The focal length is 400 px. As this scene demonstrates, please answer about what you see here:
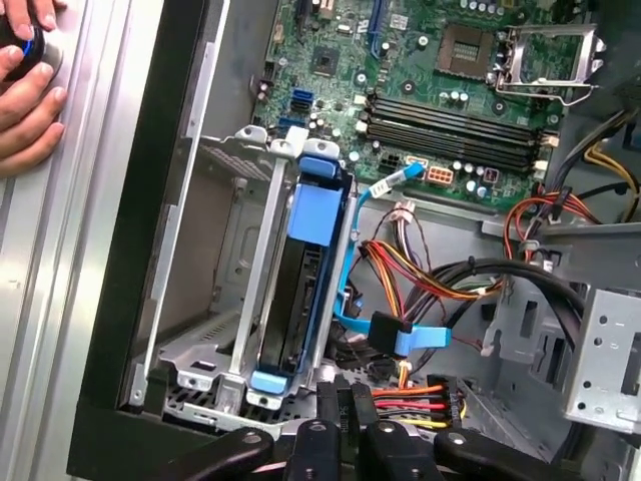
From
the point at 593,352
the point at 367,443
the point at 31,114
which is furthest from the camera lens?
the point at 31,114

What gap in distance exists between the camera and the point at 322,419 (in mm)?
117

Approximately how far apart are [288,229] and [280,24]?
225 millimetres

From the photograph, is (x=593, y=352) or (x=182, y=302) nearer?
(x=593, y=352)

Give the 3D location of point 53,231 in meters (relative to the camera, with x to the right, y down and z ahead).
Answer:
(-0.244, -0.013, 0.358)

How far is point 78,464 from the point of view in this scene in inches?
7.06

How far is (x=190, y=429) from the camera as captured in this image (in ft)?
0.586

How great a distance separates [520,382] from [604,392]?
0.390ft

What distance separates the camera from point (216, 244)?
0.322 metres

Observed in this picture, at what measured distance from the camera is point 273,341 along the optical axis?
0.193m

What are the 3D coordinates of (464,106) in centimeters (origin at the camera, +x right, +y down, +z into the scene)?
(11.6, -11.2, 31.8)

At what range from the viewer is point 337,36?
32.4cm

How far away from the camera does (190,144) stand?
18.1 centimetres

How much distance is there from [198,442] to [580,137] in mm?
352

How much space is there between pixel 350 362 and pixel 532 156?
0.689 ft

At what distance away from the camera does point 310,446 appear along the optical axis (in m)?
0.099
